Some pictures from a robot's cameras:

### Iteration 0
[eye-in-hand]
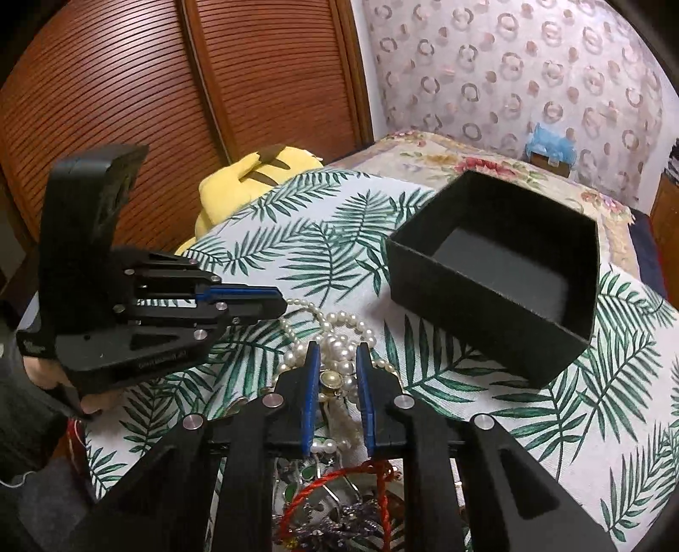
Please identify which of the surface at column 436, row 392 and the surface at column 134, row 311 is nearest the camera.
the surface at column 134, row 311

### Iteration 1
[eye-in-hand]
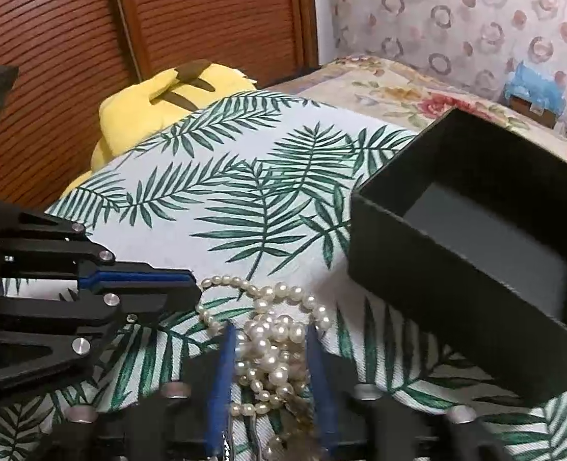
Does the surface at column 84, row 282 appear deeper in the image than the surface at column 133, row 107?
no
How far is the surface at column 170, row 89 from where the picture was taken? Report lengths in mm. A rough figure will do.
576mm
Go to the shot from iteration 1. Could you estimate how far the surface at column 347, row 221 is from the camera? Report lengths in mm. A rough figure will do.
192mm
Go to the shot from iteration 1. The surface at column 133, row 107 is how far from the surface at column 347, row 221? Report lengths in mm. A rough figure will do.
499mm
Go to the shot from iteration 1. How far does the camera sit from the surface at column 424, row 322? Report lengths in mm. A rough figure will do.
134mm
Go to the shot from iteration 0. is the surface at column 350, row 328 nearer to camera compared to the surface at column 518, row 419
no
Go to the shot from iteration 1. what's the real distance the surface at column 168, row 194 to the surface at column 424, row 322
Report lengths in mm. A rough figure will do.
199mm
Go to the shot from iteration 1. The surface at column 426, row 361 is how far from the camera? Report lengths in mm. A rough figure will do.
125mm
